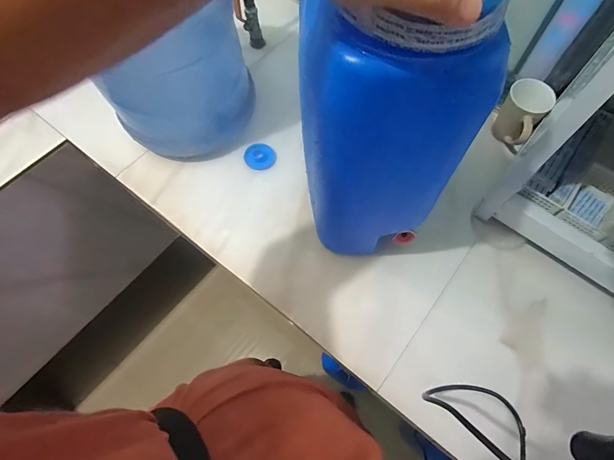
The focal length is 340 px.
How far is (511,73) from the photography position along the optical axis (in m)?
0.636

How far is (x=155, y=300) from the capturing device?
127.7 centimetres

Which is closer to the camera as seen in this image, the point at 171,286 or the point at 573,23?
the point at 573,23

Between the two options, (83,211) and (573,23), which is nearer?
(573,23)

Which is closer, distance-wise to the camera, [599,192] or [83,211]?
[599,192]

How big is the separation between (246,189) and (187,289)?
0.914 m

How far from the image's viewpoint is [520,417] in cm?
46.6

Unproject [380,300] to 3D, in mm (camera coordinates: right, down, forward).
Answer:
(121, 115, 545)

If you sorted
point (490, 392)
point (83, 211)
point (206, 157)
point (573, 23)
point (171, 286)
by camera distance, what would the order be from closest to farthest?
1. point (490, 392)
2. point (573, 23)
3. point (206, 157)
4. point (83, 211)
5. point (171, 286)

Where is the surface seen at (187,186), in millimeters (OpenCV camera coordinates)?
(-224, -82, 667)

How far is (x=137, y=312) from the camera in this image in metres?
1.225

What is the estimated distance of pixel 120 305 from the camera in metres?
1.143

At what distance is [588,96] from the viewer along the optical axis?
1.116ft

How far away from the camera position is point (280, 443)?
1.067 feet

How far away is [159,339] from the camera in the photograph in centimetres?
140.2

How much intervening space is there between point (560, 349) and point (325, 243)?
0.404m

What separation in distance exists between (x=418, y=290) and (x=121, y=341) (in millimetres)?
1135

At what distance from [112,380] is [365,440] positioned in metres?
1.217

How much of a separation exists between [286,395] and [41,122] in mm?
748

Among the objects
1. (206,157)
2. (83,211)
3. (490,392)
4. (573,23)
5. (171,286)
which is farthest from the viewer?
(171,286)

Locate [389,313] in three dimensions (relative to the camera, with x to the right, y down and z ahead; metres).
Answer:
(0.134, 0.135, 0.534)

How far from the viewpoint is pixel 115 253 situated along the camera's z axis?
1202mm

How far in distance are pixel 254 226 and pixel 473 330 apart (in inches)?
16.10
